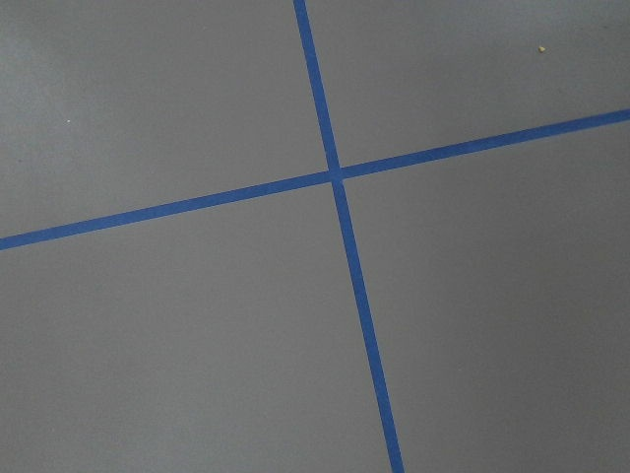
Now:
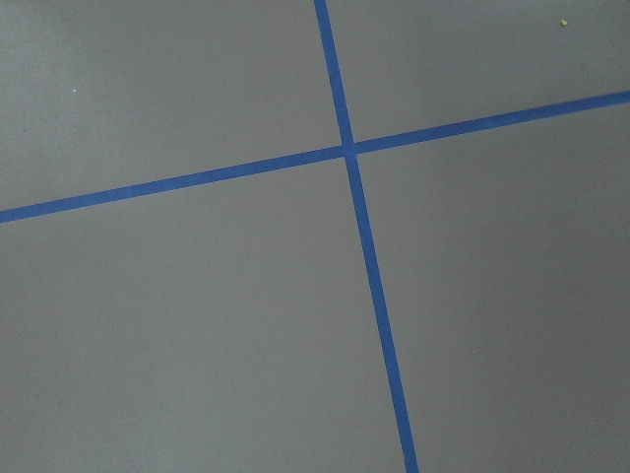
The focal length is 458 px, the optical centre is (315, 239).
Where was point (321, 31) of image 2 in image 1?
[307, 60]
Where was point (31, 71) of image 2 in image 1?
[27, 102]
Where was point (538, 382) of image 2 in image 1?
[523, 399]
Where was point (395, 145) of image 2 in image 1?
[380, 169]
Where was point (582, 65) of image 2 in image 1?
[560, 89]
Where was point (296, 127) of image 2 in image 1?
[284, 154]
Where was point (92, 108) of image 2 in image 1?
[86, 138]
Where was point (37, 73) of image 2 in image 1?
[33, 104]
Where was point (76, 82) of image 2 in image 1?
[70, 112]
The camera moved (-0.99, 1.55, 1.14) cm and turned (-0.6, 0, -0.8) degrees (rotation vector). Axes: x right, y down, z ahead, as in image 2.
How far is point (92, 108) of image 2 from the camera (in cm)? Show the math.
In image 1: (86, 138)
Lens distortion: small
Corrected for the turn = (86, 138) rotated by (0.6, 0, 0.8) degrees = (87, 130)
Parallax in y = 130 - 108 = 22 px
Pixels from centre = 130 - 239 = -109 px
Depth = (focal length * move down - pixels from centre * move ahead) / parallax = (458 * 1.55 - (-109) * 1.14) / 22 = (709.9 - (-124.26)) / 22 = 834.16 / 22 = 37.9 cm
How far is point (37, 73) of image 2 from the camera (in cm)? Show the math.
In image 1: (33, 104)
Lens distortion: small
Corrected for the turn = (33, 104) rotated by (0.6, 0, 0.8) degrees = (34, 95)
Parallax in y = 95 - 73 = 22 px
Pixels from centre = 95 - 239 = -144 px
Depth = (focal length * move down - pixels from centre * move ahead) / parallax = (458 * 1.55 - (-144) * 1.14) / 22 = (709.9 - (-164.16)) / 22 = 874.06 / 22 = 39.7 cm
